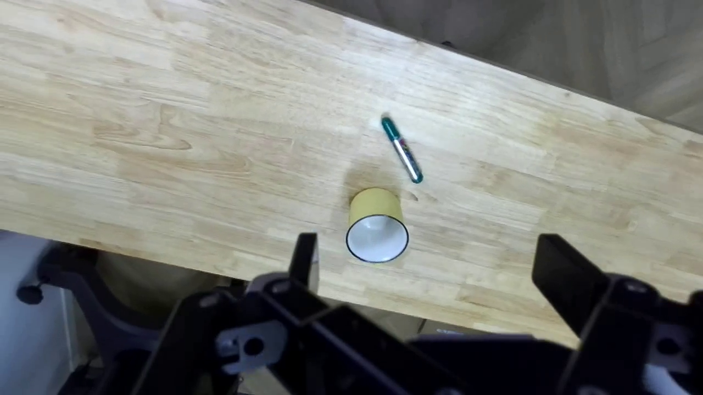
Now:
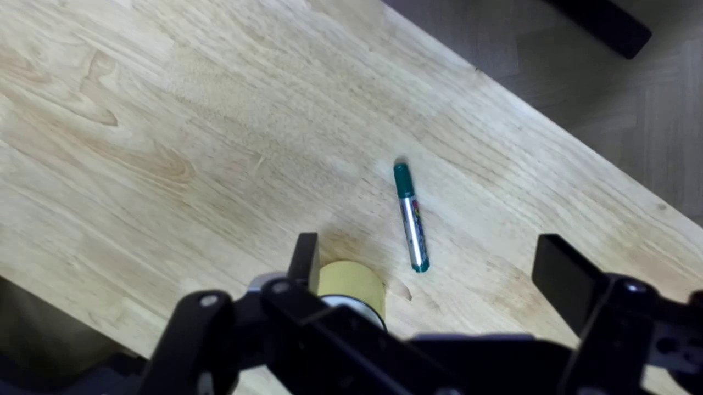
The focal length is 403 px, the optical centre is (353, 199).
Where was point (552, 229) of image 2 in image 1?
[496, 130]
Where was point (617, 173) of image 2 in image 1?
[532, 81]
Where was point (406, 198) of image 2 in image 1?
[395, 140]
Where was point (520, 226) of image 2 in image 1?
[475, 134]
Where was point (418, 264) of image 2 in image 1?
[415, 179]
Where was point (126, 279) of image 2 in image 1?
[229, 239]
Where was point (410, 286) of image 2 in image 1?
[414, 192]
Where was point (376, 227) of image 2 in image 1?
[381, 162]
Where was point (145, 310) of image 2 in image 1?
[249, 255]
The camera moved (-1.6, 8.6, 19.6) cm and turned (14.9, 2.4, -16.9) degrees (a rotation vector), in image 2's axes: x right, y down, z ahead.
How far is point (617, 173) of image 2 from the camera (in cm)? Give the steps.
Same point in image 1: (532, 81)
Lens distortion: small
Corrected for the turn = (532, 81) rotated by (-14.9, -2.4, 16.9) degrees = (519, 240)
Parallax in x = 519 - 617 = -98 px
Pixels from centre = 519 - 353 = 166 px
Depth = (focal length * move right - pixels from centre * move ahead) / parallax = (403 * (-1.6) - 166 * 19.6) / (-98) = (-644.8 - 3253.6) / (-98) = -3898.4 / (-98) = 39.8 cm
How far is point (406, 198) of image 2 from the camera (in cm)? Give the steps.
Same point in image 1: (395, 140)
Lens distortion: small
Corrected for the turn = (395, 140) rotated by (-14.9, -2.4, 16.9) degrees = (378, 256)
Parallax in y = 256 - 198 = 58 px
Pixels from centre = 256 - 199 = 57 px
Depth = (focal length * move down - pixels from centre * move ahead) / parallax = (403 * 8.6 - 57 * 19.6) / 58 = (3465.8 - 1117.2) / 58 = 2348.6 / 58 = 40.5 cm
